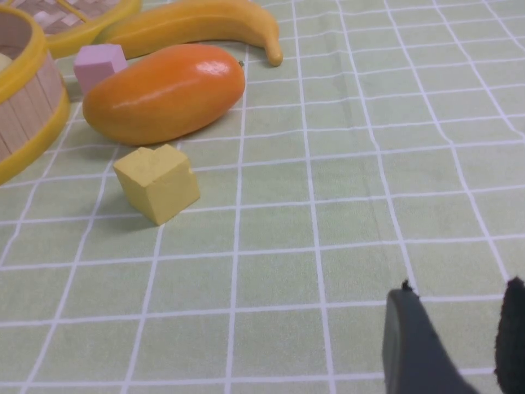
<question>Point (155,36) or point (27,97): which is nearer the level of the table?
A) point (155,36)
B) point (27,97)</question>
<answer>A)</answer>
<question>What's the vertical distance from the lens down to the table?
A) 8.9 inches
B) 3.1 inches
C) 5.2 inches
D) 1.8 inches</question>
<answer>A)</answer>
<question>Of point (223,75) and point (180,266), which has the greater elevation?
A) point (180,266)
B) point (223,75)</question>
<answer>B)</answer>
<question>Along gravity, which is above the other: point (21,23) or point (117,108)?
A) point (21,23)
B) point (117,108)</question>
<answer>A)</answer>
